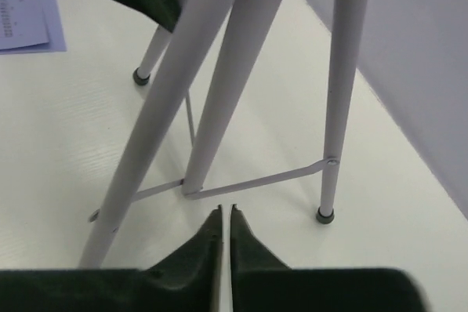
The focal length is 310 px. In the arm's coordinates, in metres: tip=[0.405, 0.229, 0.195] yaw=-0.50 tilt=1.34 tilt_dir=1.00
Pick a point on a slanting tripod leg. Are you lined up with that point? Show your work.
Slanting tripod leg: pixel (248, 9)
Where the gripper would land if lowered straight down: (181, 273)
Error right in the image ≈ -0.006 m, after correcting for the viewing angle (in raw pixels, the point is right of the landing spot)
Error up in the image ≈ 0.075 m
Image right, in the arm's axes = (cos(yaw), sin(yaw)) = (cos(-0.50), sin(-0.50)) = (0.878, -0.479)
Image up, in the arm's axes = (-sin(yaw), cos(yaw)) = (0.479, 0.878)
Move = error right × image right + error up × image up = -0.006 × (0.878, -0.479) + 0.075 × (0.479, 0.878) = (0.031, 0.069) m
Goal = tip + move = (0.405, 0.229) + (0.031, 0.069) = (0.436, 0.298) m
Length of the move = √(0.031² + 0.069²) = 0.076 m
Lined up (within 0.02 m)? 0.076 ≥ 0.02, so no
